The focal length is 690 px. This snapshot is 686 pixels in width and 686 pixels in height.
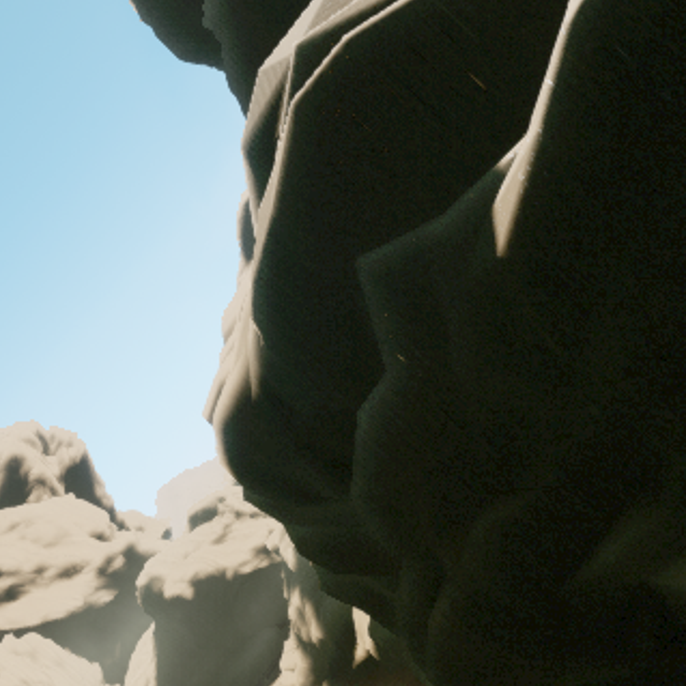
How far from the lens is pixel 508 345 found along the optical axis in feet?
10.7

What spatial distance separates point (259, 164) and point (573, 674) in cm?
396

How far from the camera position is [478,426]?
384cm

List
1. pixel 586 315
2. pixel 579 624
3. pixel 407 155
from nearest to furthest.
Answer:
pixel 586 315, pixel 579 624, pixel 407 155

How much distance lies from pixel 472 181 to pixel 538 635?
8.23ft

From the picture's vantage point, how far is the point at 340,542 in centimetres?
784

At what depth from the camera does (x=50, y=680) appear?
61.0 m

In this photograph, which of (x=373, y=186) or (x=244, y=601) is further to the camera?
(x=244, y=601)

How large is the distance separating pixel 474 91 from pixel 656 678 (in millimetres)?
3131

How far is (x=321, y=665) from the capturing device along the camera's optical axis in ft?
108

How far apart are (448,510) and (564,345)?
139cm

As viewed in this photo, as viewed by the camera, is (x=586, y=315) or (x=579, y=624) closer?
(x=586, y=315)

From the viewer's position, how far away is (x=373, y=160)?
4.15 metres

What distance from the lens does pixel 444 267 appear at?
3.41 metres

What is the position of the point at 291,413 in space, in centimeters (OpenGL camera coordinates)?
(-45, -62, -565)

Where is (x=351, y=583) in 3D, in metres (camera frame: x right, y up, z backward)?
(0.12, -3.96, -10.79)

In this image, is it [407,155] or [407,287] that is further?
[407,155]

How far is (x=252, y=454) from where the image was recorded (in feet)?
20.0

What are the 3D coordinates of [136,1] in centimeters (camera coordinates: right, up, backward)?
(-1437, 2263, -4975)

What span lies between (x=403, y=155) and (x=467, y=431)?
62.2 inches

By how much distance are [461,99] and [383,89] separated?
1.38 ft

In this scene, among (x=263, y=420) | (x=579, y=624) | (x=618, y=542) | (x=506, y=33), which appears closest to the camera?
(x=618, y=542)

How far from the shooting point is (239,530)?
51364 millimetres
